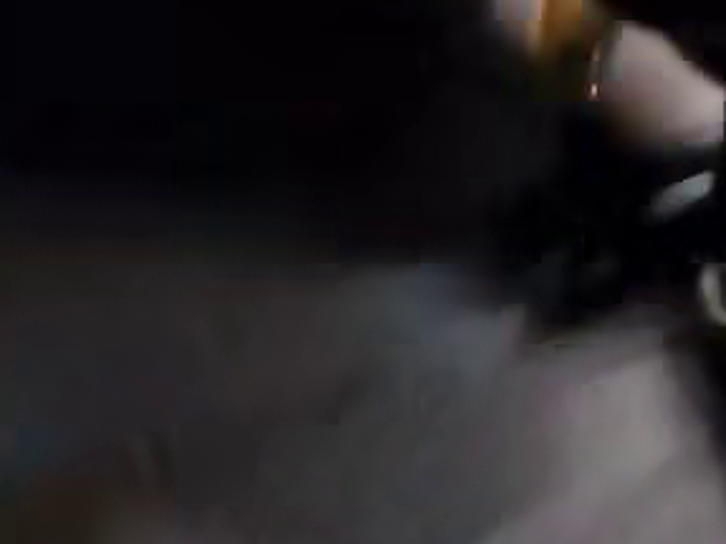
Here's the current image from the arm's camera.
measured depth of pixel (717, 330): 171 millimeters
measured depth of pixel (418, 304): 131 millimeters
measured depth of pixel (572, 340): 153 millimeters
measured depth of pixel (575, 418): 148 millimeters
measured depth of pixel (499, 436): 133 millimeters
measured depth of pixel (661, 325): 164 millimeters
